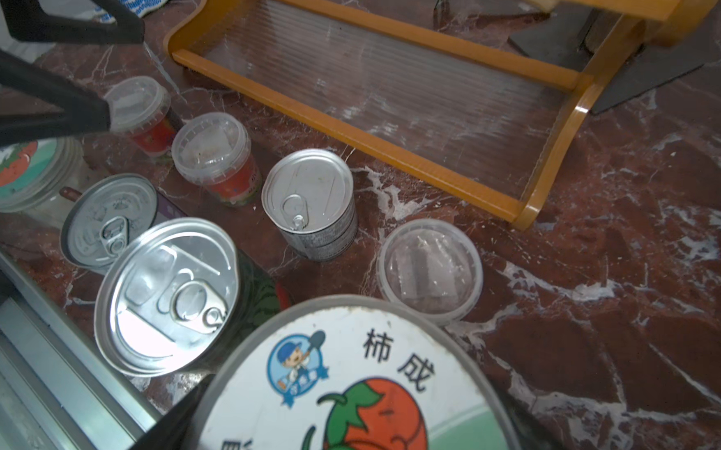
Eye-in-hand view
The spot at x=24, y=410 or the spot at x=111, y=291, farther from camera?
1) the spot at x=24, y=410 2) the spot at x=111, y=291
Answer: 1
From the camera, how far is the spot at x=652, y=409?
1) 100 mm 2) 204 mm
Answer: 2
From the camera's point of view, is the spot at x=72, y=35 or the spot at x=384, y=143 farther away?
1) the spot at x=72, y=35 2) the spot at x=384, y=143
Answer: 2
the depth at the spot at x=646, y=77?
1) 174 mm 2) 615 mm 3) 327 mm 4) 93 mm
Answer: 3
Give the depth of the spot at x=21, y=138 relative to the camera.
1) 219 mm 2) 121 mm 3) 37 mm 4) 67 mm
Answer: 2
